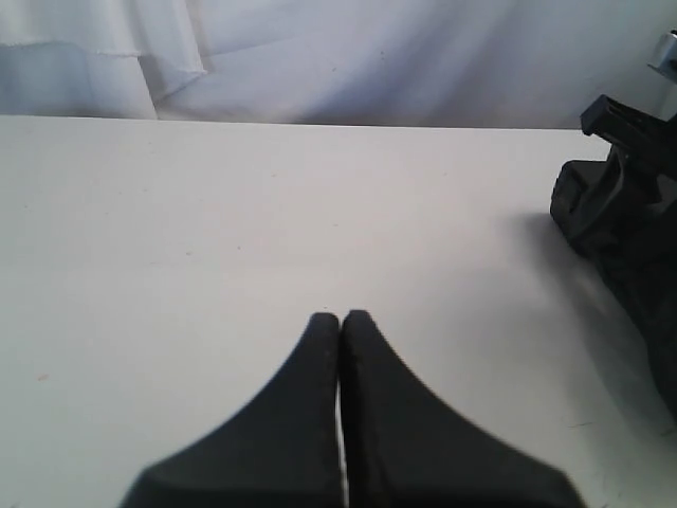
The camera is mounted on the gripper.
Relative to the camera, is pixel [95, 396] farther off than pixel [235, 262]? True or false?
False
Relative to the camera, is pixel [330, 134] farther off than pixel [545, 106]? True or false?
False
Relative to the camera, is pixel [437, 276] farther off than pixel [658, 423]? True or false?
True
How far back from the lens is pixel [659, 290]? I need it in meters.
Around 0.329 meters
